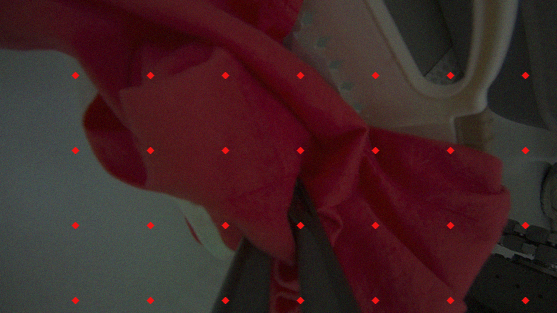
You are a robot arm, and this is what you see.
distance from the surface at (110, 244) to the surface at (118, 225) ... 2 centimetres
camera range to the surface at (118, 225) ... 22 centimetres
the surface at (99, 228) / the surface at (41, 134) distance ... 11 centimetres
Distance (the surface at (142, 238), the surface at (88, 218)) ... 6 centimetres
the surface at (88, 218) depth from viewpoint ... 21 centimetres
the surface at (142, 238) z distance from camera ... 23 centimetres
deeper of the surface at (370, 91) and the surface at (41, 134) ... the surface at (41, 134)
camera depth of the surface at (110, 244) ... 22 centimetres
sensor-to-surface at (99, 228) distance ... 22 centimetres
